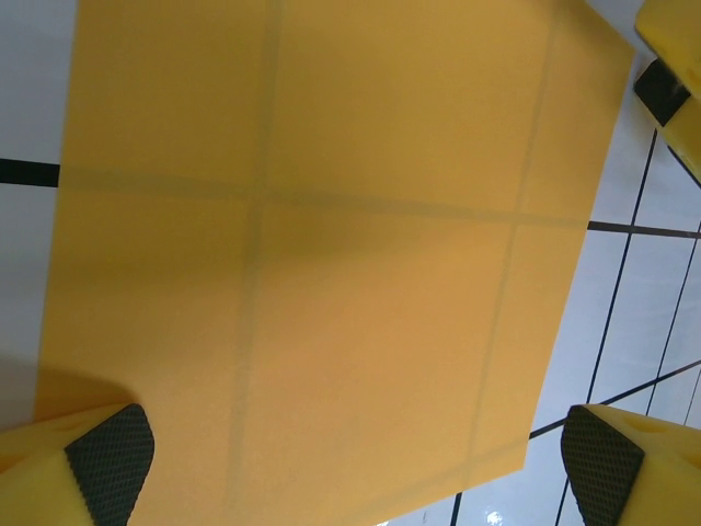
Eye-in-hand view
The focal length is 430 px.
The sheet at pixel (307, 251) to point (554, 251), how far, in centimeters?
11.7

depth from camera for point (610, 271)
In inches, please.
8.3

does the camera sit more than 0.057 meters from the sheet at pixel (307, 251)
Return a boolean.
true

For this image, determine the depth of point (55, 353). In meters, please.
0.081

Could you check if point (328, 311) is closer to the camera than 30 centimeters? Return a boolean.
true

